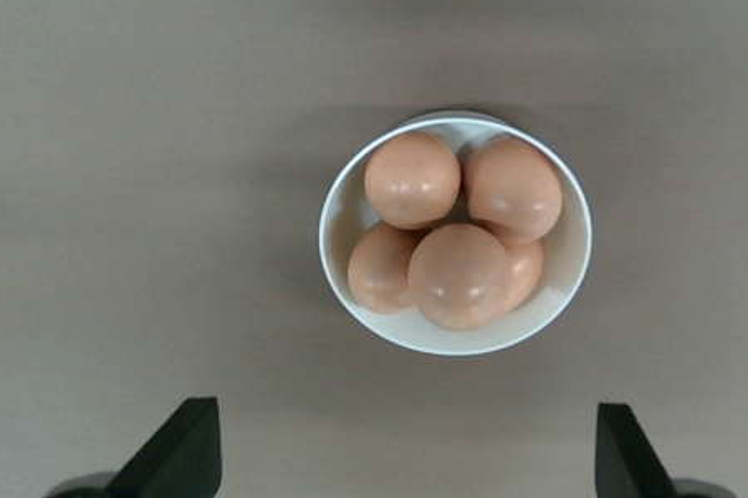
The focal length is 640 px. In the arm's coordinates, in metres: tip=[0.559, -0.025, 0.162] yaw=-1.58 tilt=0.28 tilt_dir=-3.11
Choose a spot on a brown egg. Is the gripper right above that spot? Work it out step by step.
Brown egg: at (412, 172)
Going straight down, the gripper lands at: (423, 231)
Offset right in the picture ≈ -0.004 m
Offset up in the picture ≈ 0.022 m
Picture right, in the arm's axes = (cos(yaw), sin(yaw)) = (cos(-1.58), sin(-1.58)) = (-0.009, -1.000)
Picture up, in the arm's axes = (-sin(yaw), cos(yaw)) = (1.000, -0.009)
Move = offset right × picture right + offset up × picture up = -0.004 × (-0.009, -1.000) + 0.022 × (1.000, -0.009) = (0.022, 0.004) m
New position = tip + move = (0.559, -0.025) + (0.022, 0.004) = (0.581, -0.021) m
Length of the move = √(0.022² + 0.004²) = 0.022 m
Lined up (within 0.02 m)? 0.022 ≥ 0.02, so no
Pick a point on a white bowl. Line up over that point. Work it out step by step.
White bowl: at (346, 214)
Going straight down, the gripper lands at: (423, 231)
Offset right in the picture ≈ -0.036 m
Offset up in the picture ≈ -0.007 m, after correcting for the viewing angle (in raw pixels, the point is above the landing spot)
Picture right, in the arm's axes = (cos(yaw), sin(yaw)) = (cos(-1.58), sin(-1.58)) = (-0.009, -1.000)
Picture up, in the arm's axes = (-sin(yaw), cos(yaw)) = (1.000, -0.009)
Move = offset right × picture right + offset up × picture up = -0.036 × (-0.009, -1.000) + (-0.007) × (1.000, -0.009) = (-0.007, 0.036) m
New position = tip + move = (0.559, -0.025) + (-0.007, 0.036) = (0.552, 0.011) m
Length of the move = √((-0.007)² + 0.036²) = 0.037 m
Lined up before moving (within 0.02 m)? 0.037 ≥ 0.02, so no
